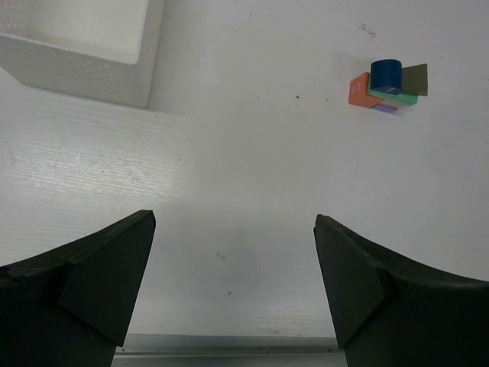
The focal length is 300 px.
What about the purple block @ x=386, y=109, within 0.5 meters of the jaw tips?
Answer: Yes.
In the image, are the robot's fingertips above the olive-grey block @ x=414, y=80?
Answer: No.
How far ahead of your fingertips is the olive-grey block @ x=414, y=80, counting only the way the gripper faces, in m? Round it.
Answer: 0.22
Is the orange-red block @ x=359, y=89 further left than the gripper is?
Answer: No.
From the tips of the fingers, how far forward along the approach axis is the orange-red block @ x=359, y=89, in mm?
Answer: 230
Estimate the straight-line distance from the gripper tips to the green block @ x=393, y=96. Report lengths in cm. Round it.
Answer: 28
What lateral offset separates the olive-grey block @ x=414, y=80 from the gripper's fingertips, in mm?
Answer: 192 right
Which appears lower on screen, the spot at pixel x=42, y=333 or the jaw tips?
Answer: The spot at pixel x=42, y=333.
